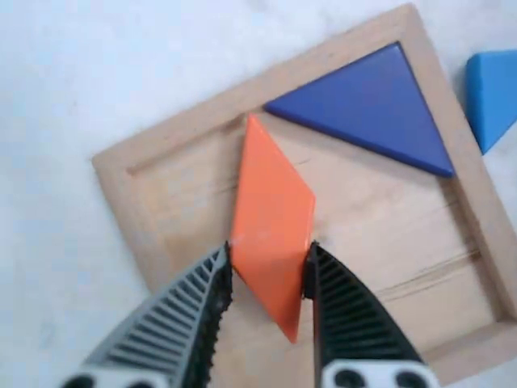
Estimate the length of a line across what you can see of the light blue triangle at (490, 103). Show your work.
Physical size ≈ 3.2 cm
Endpoints: (490, 51), (490, 149)
Apparent size = 149 - 51 = 98 px
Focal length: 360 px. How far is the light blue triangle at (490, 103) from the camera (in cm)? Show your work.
Distance from the camera = focal length * physical size / apparent size = 360 * 3.2 / 98 = 11.8 cm
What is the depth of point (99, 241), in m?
0.137
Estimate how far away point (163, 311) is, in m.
0.093
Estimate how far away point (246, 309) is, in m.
0.133
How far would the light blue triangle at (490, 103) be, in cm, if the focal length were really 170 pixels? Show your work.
Distance from the camera = focal length * physical size / apparent size = 170 * 3.2 / 98 = 5.6 cm
